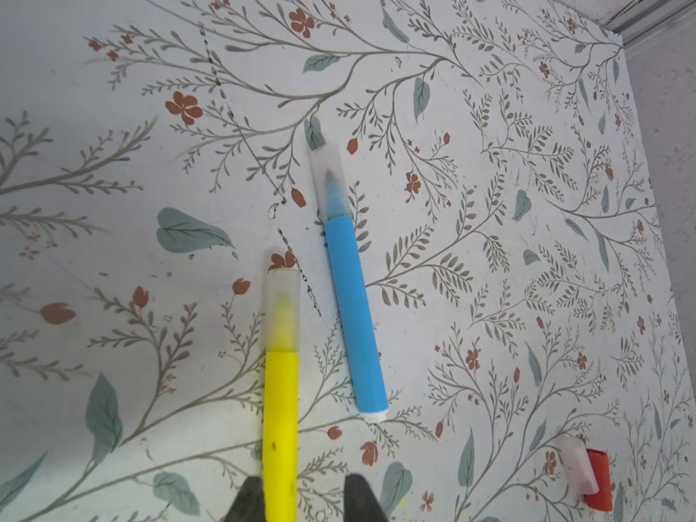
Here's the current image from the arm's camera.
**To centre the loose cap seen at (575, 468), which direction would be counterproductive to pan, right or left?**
left

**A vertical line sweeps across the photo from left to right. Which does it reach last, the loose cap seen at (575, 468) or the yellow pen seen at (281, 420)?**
the loose cap

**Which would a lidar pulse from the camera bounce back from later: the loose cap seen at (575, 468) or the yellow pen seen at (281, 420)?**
the loose cap

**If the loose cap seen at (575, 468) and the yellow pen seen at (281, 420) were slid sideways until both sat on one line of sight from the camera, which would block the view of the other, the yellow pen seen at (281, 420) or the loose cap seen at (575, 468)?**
the yellow pen

